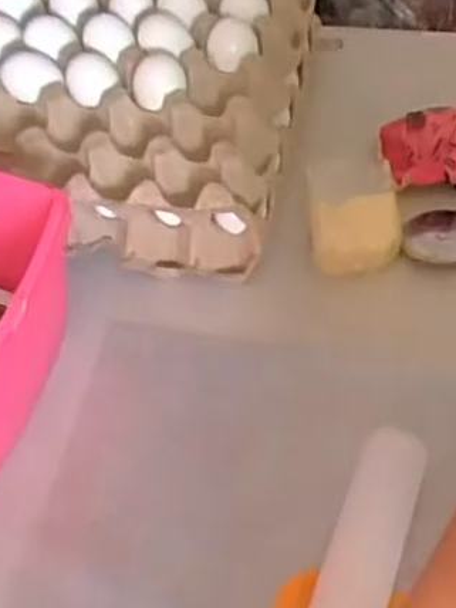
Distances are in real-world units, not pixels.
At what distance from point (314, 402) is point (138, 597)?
160 millimetres

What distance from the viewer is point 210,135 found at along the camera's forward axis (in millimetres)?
632

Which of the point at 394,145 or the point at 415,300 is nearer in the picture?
the point at 415,300

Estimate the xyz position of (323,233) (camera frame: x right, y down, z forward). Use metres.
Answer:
(0.066, -0.048, 0.600)

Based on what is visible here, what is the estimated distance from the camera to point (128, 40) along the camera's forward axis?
0.699 m

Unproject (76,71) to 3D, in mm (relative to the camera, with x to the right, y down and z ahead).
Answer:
(-114, -174, 669)

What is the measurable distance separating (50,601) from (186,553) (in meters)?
0.082

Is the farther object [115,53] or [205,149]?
[115,53]

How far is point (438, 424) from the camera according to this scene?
53.5 cm

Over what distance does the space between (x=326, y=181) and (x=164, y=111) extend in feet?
0.444

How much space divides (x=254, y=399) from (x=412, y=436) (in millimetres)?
105

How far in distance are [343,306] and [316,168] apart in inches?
5.21

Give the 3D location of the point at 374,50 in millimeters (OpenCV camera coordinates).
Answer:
(136, -235, 813)

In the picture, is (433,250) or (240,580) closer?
(240,580)

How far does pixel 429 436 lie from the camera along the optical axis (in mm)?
533

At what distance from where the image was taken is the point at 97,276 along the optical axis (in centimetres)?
66.1

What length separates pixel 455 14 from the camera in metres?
1.558

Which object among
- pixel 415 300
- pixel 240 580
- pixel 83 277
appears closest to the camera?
pixel 240 580

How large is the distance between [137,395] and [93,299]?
4.38 inches

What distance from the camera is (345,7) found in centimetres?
159.2

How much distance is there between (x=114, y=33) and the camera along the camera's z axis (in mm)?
700

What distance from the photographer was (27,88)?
0.670m

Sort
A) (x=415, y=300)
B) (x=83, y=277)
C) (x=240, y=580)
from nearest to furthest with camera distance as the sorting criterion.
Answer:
(x=240, y=580) → (x=415, y=300) → (x=83, y=277)
